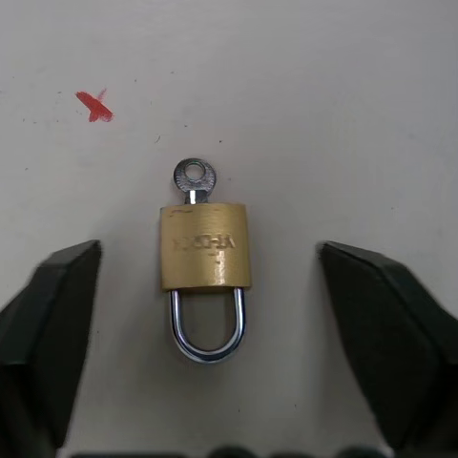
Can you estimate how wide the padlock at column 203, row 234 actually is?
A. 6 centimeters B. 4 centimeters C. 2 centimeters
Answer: C
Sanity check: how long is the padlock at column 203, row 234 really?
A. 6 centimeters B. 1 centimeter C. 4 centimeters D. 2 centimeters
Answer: A
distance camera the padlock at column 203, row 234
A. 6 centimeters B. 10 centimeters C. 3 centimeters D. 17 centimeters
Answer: B
